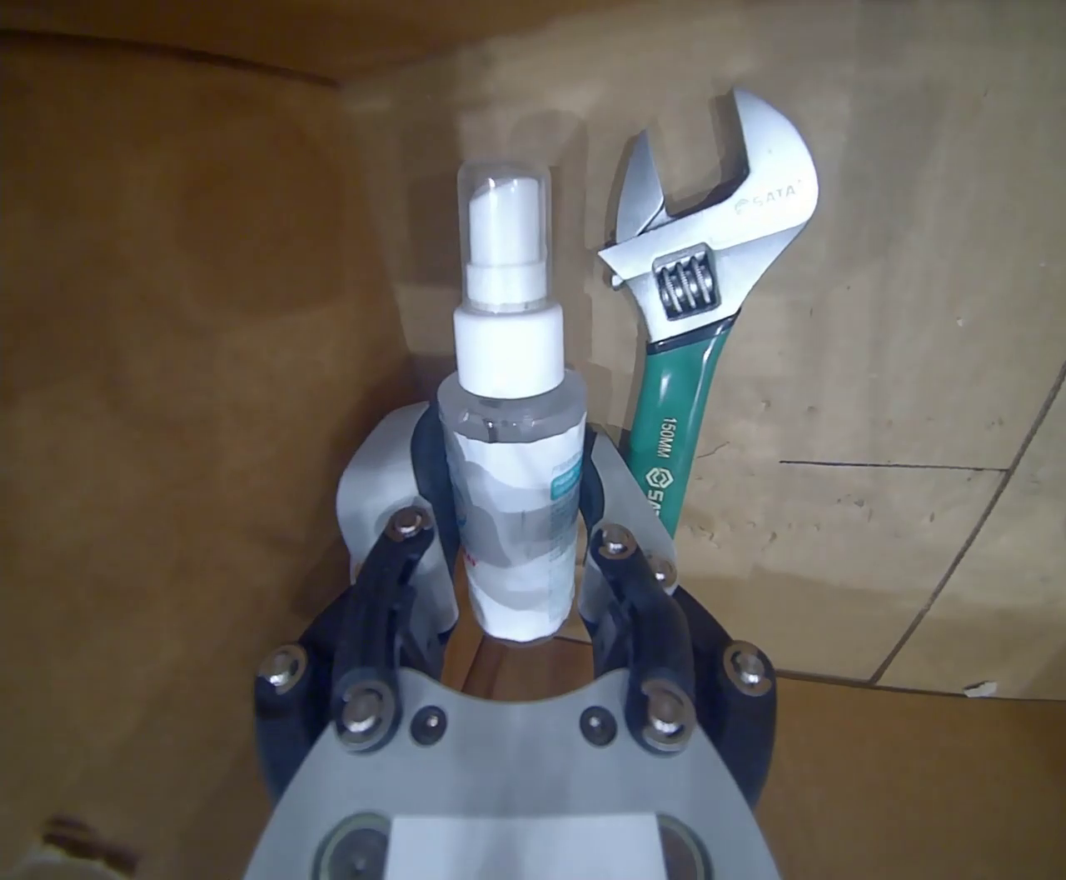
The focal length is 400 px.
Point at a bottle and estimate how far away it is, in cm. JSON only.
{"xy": [512, 404], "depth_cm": 9.8}
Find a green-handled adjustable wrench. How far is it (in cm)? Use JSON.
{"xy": [689, 270], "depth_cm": 9.6}
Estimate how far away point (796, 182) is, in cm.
8.2
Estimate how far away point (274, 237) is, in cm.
9.0
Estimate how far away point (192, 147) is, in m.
0.07
